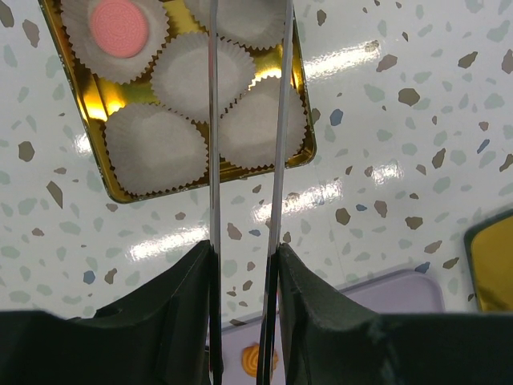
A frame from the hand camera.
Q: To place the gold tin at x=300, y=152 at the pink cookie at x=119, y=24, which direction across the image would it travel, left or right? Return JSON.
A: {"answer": "left"}
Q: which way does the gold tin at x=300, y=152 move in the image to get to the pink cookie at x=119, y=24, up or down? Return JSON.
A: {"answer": "up"}
